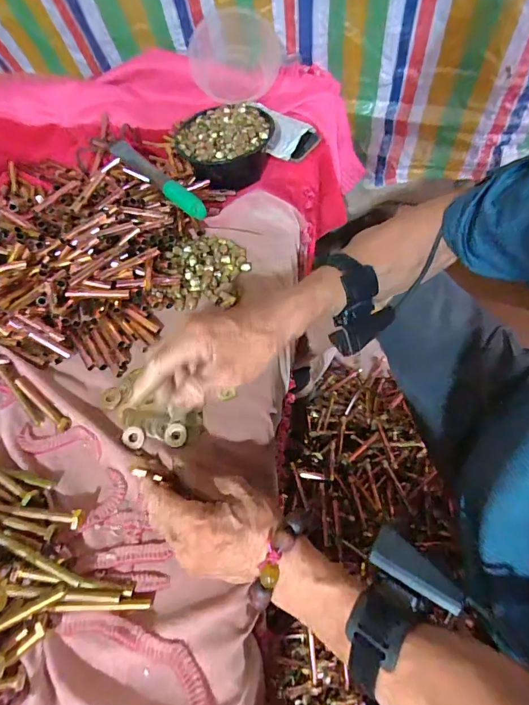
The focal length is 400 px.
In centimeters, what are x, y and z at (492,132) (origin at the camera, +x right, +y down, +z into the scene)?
(47.8, -46.6, 80.4)

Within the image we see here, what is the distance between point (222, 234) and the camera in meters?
0.602

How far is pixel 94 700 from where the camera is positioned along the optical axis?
1.064ft

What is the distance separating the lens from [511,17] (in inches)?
24.82

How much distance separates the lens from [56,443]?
45.3 cm

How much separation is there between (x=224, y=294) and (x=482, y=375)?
1.137ft

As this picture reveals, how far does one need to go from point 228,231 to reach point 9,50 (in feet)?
2.332

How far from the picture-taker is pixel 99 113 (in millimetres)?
787

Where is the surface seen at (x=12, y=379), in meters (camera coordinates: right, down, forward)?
(-0.313, 0.030, 0.491)

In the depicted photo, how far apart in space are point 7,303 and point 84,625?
35.3cm

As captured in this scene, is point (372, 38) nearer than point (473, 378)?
No

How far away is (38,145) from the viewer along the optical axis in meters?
0.788

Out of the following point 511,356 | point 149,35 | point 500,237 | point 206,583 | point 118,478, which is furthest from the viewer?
point 149,35

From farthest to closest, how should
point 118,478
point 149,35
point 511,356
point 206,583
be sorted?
point 149,35
point 511,356
point 118,478
point 206,583

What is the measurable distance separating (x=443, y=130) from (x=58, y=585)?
1.016 m

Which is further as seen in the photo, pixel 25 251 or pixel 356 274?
pixel 25 251

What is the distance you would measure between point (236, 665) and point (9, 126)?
941 millimetres

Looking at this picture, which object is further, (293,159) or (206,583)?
(293,159)

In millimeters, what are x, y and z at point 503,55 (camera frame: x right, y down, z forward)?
(433, -542, 684)

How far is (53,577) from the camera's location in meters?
0.364

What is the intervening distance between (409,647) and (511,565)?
118 mm

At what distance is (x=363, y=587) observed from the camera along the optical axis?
315mm

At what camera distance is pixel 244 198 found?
2.107ft
